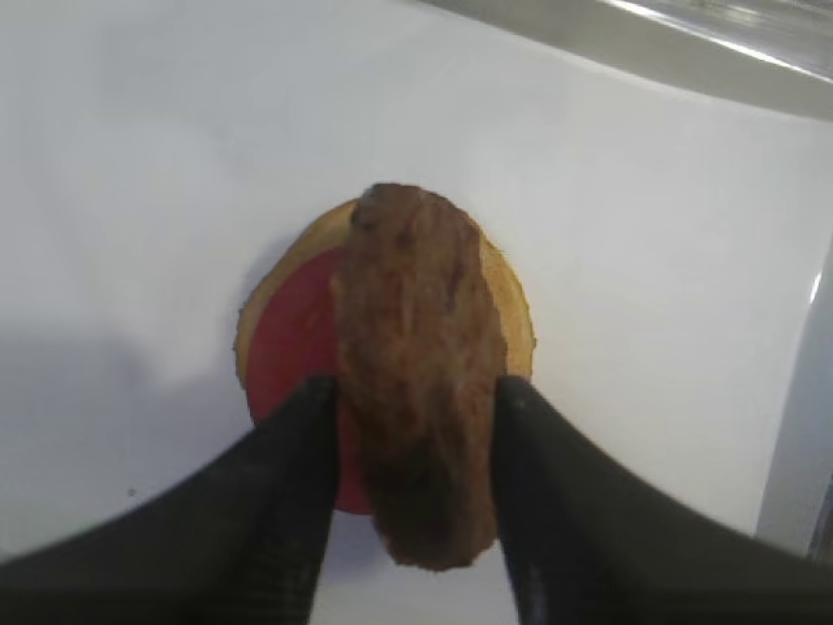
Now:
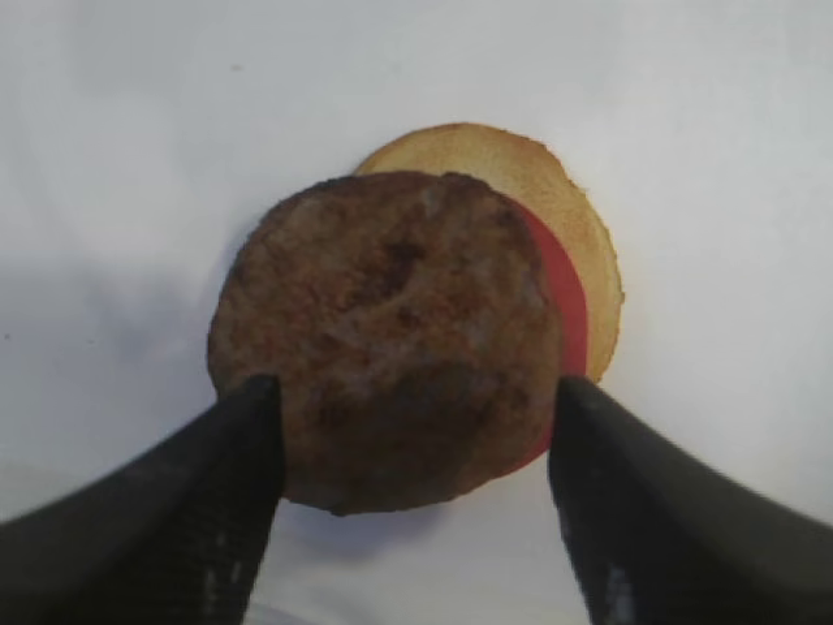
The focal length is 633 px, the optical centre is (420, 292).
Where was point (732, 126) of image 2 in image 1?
[626, 201]
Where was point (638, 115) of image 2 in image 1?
[549, 190]
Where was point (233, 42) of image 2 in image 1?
[204, 119]
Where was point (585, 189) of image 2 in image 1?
[501, 250]
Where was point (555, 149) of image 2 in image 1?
[475, 215]
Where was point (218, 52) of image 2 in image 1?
[190, 128]
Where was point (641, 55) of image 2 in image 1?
[550, 141]
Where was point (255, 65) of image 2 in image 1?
[223, 139]
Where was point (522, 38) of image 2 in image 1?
[452, 124]
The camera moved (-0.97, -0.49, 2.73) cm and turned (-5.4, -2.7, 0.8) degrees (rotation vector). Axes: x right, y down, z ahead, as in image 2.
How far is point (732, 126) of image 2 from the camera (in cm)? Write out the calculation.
Same point in image 1: (626, 201)
Lens distortion: small
With the camera's turn undone = (626, 201) rotated by (5.4, 2.7, -0.8) degrees = (662, 134)
Disparity in x = 662 − 732 = -70 px
Pixels from centre = 662 − 420 = 242 px
Depth = (focal length × move right − pixels from centre × move ahead) ÷ disparity = (633 × (-0.97) − 242 × 2.73) ÷ (-70) = (-614.01 − 660.66) ÷ (-70) = -1274.67 ÷ (-70) = 18.2 cm
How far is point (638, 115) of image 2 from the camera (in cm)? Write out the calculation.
Same point in image 1: (549, 190)
Lens distortion: small
With the camera's turn undone = (549, 190) rotated by (5.4, 2.7, -0.8) degrees = (581, 124)
Disparity in x = 581 − 638 = -57 px
Pixels from centre = 581 − 420 = 161 px
Depth = (focal length × move right − pixels from centre × move ahead) ÷ disparity = (633 × (-0.97) − 161 × 2.73) ÷ (-57) = (-614.01 − 439.53) ÷ (-57) = -1053.54 ÷ (-57) = 18.5 cm
